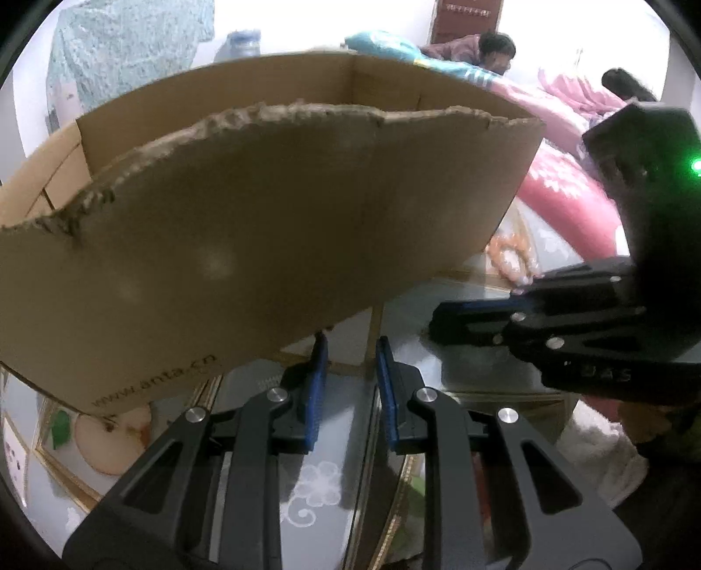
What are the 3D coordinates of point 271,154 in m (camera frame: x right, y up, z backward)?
(-0.018, 0.028, -0.054)

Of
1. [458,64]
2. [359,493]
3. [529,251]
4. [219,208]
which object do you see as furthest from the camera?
[458,64]

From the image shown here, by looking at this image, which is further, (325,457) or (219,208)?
(325,457)

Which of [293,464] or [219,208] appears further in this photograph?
[293,464]

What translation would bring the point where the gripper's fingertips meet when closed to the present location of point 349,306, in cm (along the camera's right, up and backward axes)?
(-0.1, 2.1, -0.6)

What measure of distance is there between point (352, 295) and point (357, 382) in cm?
4.3

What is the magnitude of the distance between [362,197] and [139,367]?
106mm

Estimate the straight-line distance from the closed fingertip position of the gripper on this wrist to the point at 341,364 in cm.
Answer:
1.0

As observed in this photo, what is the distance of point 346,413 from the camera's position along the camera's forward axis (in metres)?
0.115

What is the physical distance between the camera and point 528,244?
207mm

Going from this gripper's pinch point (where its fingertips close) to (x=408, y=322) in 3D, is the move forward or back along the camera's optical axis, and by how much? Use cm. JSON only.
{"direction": "forward", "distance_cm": 2.0}

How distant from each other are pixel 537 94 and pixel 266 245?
40.91 inches

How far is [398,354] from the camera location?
5.40 inches

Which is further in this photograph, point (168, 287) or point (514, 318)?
point (514, 318)

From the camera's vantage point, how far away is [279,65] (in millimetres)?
193

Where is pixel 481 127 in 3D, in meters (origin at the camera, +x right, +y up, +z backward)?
(0.050, 0.059, -0.084)

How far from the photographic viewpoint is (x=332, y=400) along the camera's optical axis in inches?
4.65

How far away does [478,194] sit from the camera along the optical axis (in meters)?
0.122

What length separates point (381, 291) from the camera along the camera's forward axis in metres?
0.144

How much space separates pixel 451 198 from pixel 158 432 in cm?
18.1

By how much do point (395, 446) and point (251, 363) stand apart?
85mm

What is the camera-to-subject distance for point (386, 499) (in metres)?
0.088

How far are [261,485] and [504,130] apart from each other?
152 millimetres

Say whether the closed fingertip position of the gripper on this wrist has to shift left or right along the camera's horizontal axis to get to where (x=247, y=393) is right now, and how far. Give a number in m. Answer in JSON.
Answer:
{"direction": "left", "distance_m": 0.050}

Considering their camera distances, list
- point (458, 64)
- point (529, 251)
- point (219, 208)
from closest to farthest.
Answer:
point (219, 208) < point (529, 251) < point (458, 64)

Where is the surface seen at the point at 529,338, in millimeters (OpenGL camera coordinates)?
(76, -25, -95)

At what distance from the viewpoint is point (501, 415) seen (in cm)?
6.3
